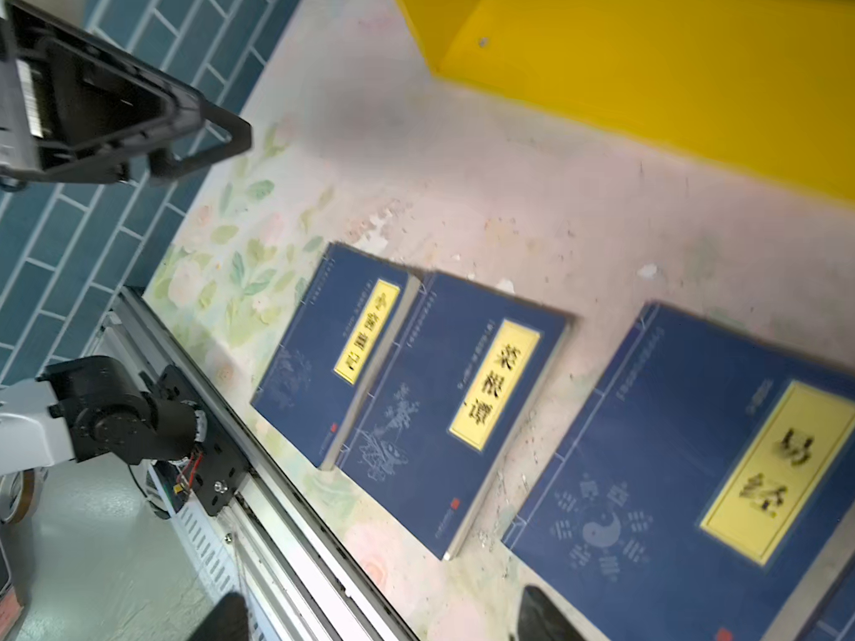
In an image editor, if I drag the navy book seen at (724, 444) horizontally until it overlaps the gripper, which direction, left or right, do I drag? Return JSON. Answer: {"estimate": "left"}
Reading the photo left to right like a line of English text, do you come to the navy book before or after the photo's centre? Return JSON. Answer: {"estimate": "after"}
